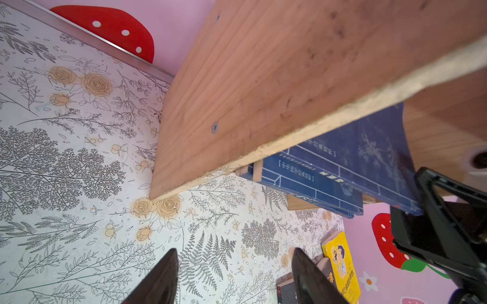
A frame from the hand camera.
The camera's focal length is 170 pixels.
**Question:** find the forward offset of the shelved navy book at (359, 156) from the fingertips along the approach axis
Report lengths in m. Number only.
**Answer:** 0.066

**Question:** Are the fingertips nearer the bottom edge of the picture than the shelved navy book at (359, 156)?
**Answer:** yes

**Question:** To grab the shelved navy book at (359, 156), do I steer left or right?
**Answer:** right

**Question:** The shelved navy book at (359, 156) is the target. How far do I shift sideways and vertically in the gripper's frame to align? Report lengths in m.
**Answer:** right by 0.102; up by 0.024

